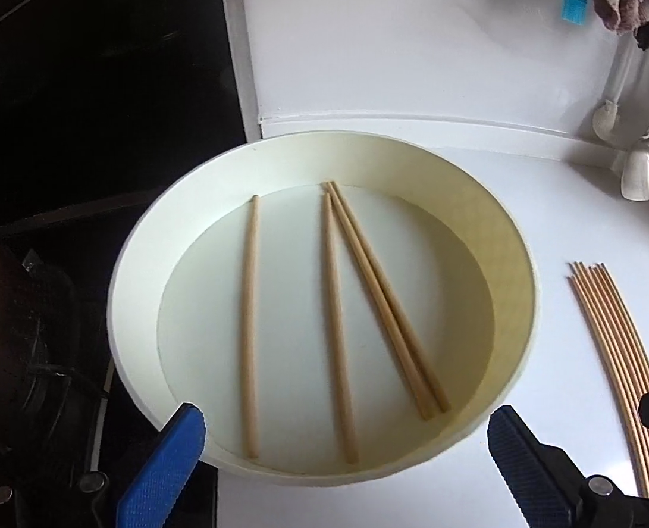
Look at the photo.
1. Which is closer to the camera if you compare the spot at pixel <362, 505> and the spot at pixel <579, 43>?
The spot at pixel <362, 505>
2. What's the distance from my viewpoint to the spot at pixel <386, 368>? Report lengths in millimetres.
Roughly 227 mm
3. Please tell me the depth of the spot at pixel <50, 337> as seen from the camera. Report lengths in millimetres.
Roughly 262 mm
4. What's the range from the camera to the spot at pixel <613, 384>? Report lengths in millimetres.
Roughly 228 mm
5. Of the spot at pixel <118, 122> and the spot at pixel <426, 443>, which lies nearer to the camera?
The spot at pixel <426, 443>
